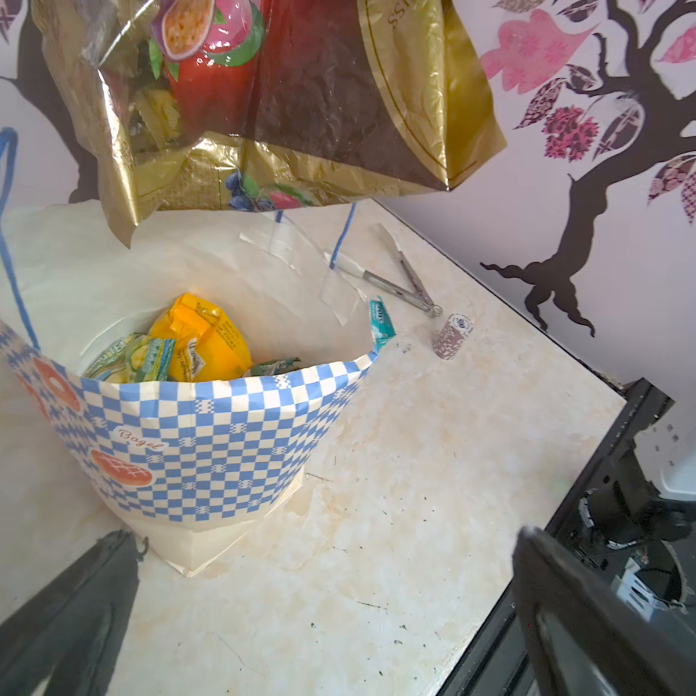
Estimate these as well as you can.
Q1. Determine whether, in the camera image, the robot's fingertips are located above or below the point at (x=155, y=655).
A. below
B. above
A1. B. above

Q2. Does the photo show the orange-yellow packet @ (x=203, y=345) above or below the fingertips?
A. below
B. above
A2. B. above

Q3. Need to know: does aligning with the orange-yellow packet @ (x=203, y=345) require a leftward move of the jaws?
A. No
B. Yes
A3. B. Yes

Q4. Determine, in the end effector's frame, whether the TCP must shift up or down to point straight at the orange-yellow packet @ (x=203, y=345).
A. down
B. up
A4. A. down

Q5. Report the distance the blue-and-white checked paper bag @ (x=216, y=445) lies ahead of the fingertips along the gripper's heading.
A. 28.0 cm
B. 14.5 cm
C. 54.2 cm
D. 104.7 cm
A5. B. 14.5 cm

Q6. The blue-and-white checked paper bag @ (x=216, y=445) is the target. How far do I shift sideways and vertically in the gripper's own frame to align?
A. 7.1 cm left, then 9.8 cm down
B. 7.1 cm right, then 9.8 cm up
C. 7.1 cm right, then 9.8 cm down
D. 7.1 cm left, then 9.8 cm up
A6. A. 7.1 cm left, then 9.8 cm down

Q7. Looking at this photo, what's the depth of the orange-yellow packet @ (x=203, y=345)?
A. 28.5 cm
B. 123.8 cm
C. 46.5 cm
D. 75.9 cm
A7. C. 46.5 cm

